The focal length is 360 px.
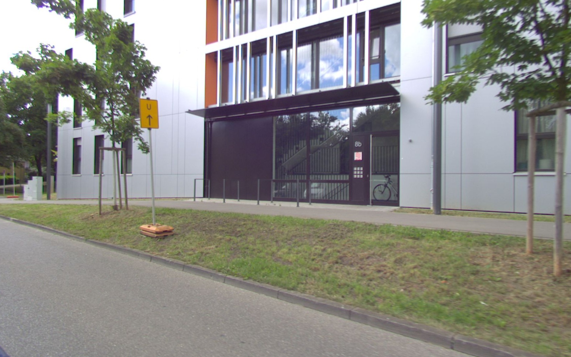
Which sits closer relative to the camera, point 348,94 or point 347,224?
point 347,224

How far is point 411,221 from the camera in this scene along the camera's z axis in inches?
284

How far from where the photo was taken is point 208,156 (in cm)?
1577

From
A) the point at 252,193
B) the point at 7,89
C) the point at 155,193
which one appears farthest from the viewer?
the point at 7,89

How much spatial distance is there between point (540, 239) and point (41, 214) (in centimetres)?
1374

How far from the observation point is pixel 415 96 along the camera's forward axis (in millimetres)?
10889

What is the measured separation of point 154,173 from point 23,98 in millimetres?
45738

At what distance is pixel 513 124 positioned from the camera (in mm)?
9537

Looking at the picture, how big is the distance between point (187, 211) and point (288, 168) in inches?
301

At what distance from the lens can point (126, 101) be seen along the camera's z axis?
36.9ft

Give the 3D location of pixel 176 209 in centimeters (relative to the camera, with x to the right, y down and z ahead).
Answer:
(-317, 87, 1039)

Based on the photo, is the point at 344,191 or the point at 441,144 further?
the point at 344,191

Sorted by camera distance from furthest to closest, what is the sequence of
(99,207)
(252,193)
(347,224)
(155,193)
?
1. (155,193)
2. (252,193)
3. (99,207)
4. (347,224)

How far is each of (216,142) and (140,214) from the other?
6160 mm

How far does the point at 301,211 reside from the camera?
933cm

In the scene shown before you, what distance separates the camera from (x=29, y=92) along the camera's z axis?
47.5 meters

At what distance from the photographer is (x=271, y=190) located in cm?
1302

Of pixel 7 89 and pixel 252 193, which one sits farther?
pixel 7 89

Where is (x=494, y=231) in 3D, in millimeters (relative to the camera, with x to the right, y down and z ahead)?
(3471, 856, 6054)

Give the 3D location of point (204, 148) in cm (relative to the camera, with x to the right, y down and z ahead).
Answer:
(-361, -128, 1589)

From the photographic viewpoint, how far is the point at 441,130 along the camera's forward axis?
9270mm

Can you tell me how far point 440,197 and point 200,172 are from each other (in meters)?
9.90

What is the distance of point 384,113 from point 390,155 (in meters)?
1.97
